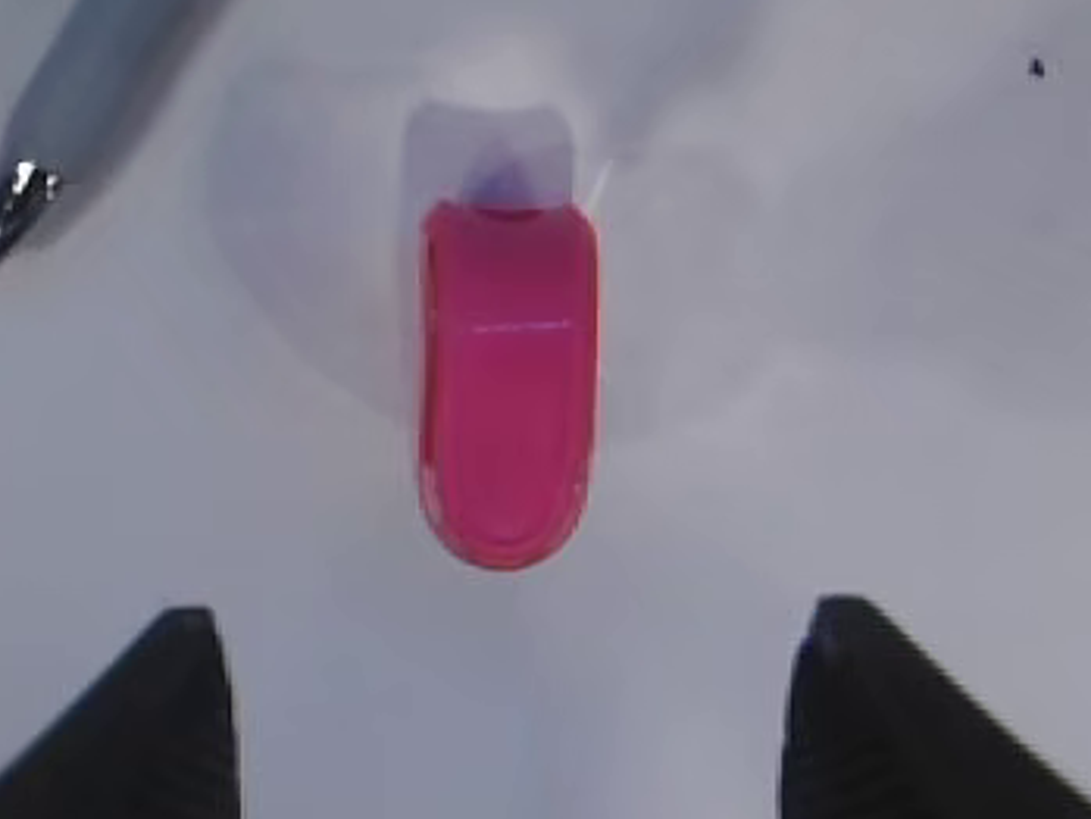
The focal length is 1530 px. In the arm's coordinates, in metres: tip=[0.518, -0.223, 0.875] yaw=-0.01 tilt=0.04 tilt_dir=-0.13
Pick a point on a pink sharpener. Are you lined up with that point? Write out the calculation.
Pink sharpener: pixel (504, 376)
Spot straight below the gripper: (476, 371)
Offset right in the picture ≈ 0.003 m
Offset up in the picture ≈ -0.001 m
Picture right, in the arm's axes = (cos(yaw), sin(yaw)) = (cos(-0.01), sin(-0.01)) = (1.000, -0.010)
Picture up, in the arm's axes = (-sin(yaw), cos(yaw)) = (0.010, 1.000)
Move = offset right · picture right + offset up · picture up = 0.003 · (1.000, -0.010) + (-0.001) · (0.010, 1.000) = (0.003, -0.001) m
Goal = tip + move = (0.518, -0.223) + (0.003, -0.001) = (0.521, -0.224) m
Length of the move = √(0.003² + (-0.001)²) = 0.003 m
Lined up (within 0.02 m)? 0.003 < 0.02, so yes
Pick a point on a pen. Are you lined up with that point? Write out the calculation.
Pen: pixel (139, 10)
Spot straight below the gripper: (476, 371)
Offset right in the picture ≈ -0.037 m
Offset up in the picture ≈ 0.033 m
Picture right, in the arm's axes = (cos(yaw), sin(yaw)) = (cos(-0.01), sin(-0.01)) = (1.000, -0.010)
Picture up, in the arm's axes = (-sin(yaw), cos(yaw)) = (0.010, 1.000)
Move = offset right · picture right + offset up · picture up = -0.037 · (1.000, -0.010) + 0.033 · (0.010, 1.000) = (-0.037, 0.033) m
Goal = tip + move = (0.518, -0.223) + (-0.037, 0.033) = (0.481, -0.190) m
Length of the move = √((-0.037)² + 0.033²) = 0.050 m
Lined up (within 0.02 m)? 0.050 ≥ 0.02, so no
